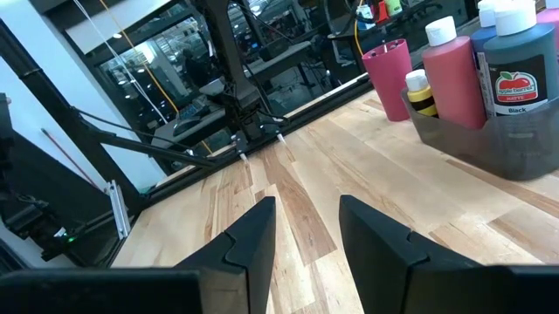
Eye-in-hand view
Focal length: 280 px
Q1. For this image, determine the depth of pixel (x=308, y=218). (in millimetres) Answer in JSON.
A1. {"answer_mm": 401}

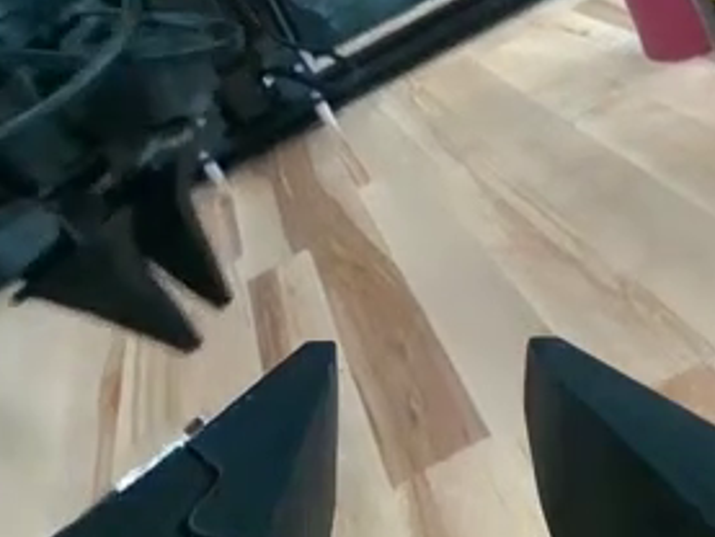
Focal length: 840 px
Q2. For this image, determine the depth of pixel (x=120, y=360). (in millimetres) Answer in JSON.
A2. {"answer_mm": 532}

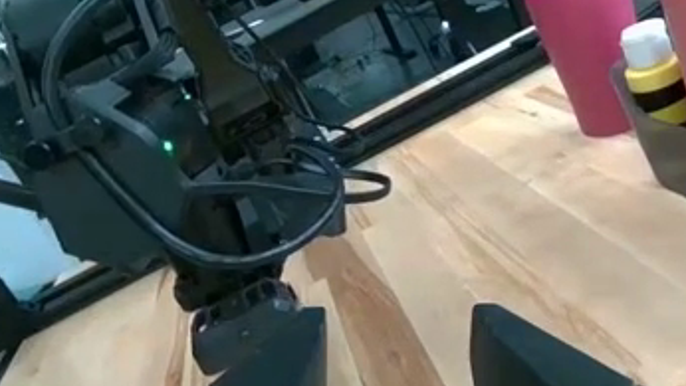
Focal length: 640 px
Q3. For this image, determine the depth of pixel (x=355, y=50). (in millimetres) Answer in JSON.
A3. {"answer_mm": 4261}

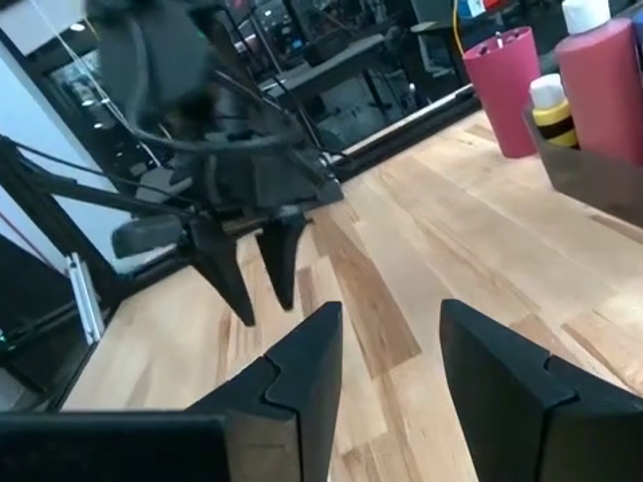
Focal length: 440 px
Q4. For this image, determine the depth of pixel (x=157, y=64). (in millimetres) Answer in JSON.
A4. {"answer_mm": 263}

